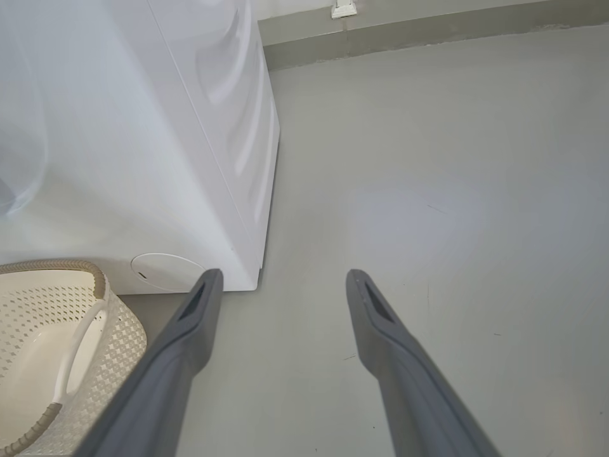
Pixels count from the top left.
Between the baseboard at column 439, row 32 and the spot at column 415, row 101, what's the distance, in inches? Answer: It comes to 8.7 inches.
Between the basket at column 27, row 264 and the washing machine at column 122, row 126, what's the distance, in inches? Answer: It comes to 11.2 inches.
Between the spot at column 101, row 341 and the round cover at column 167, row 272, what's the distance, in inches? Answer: It comes to 4.2 inches.
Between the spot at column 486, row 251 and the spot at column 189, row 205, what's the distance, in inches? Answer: It comes to 14.5 inches.
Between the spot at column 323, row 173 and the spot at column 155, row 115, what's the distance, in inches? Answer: It comes to 15.0 inches.
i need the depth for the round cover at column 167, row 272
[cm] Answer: About 38.3 centimetres.
